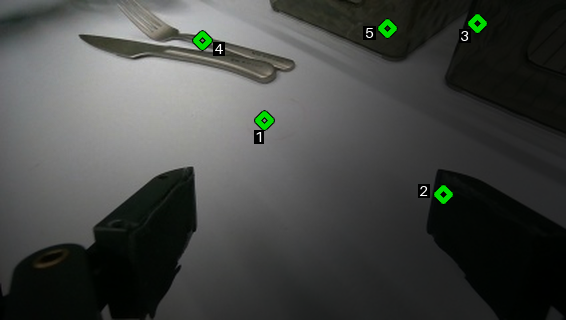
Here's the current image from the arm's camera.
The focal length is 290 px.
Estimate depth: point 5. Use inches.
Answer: Approximately 7.7 inches.
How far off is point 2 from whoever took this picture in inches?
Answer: Approximately 3.5 inches.
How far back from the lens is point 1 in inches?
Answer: Approximately 7.5 inches.
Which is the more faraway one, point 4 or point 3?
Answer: Point 4.
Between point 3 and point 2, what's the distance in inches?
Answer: Approximately 4.8 inches.
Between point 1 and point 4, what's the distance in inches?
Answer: Approximately 4.9 inches.
